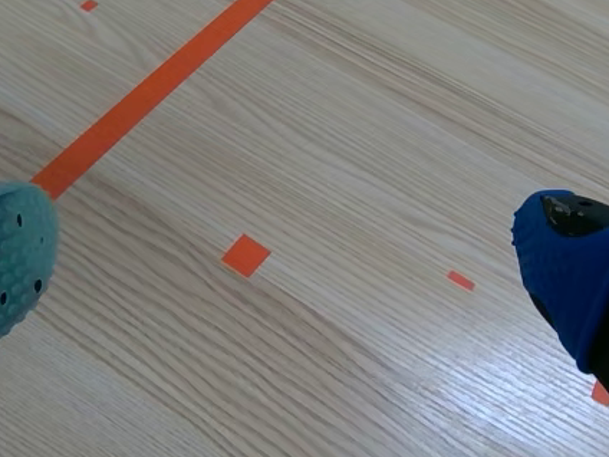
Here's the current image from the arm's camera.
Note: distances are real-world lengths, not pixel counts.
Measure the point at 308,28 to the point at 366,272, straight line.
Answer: 18.7 cm
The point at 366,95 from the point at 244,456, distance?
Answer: 23.1 cm
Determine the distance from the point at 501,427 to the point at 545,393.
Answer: 3.2 cm
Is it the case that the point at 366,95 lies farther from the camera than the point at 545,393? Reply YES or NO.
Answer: YES
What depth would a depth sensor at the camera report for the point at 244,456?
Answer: 27.0 cm
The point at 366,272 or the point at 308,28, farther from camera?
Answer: The point at 308,28
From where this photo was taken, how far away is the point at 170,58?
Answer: 36.9 cm
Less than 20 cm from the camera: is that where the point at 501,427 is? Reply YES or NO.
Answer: NO
